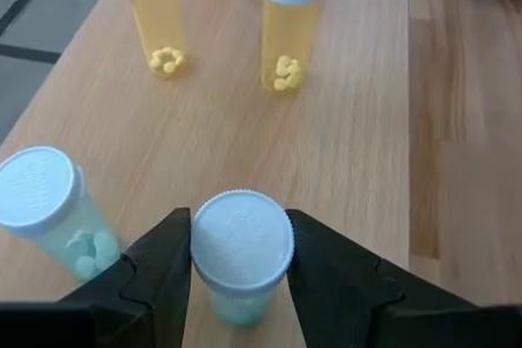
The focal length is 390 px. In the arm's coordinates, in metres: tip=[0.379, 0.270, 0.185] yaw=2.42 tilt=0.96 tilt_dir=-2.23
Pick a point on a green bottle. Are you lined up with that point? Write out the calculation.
Green bottle: at (241, 257)
Going straight down, the gripper lands at: (244, 228)
Gap right in the image ≈ -0.002 m
Gap up in the image ≈ -0.013 m
Image right, in the arm's axes = (cos(yaw), sin(yaw)) = (cos(2.42), sin(2.42)) = (-0.751, 0.661)
Image up, in the arm's axes = (-sin(yaw), cos(yaw)) = (-0.661, -0.751)
Move = gap right × image right + gap up × image up = -0.002 × (-0.751, 0.661) + (-0.013) × (-0.661, -0.751) = (0.010, 0.008) m
Goal = tip + move = (0.379, 0.270) + (0.010, 0.008) = (0.389, 0.278) m
Distance to move = √(0.010² + 0.008²) = 0.013 m
Lined up (within 0.02 m)? 0.013 < 0.02, so yes
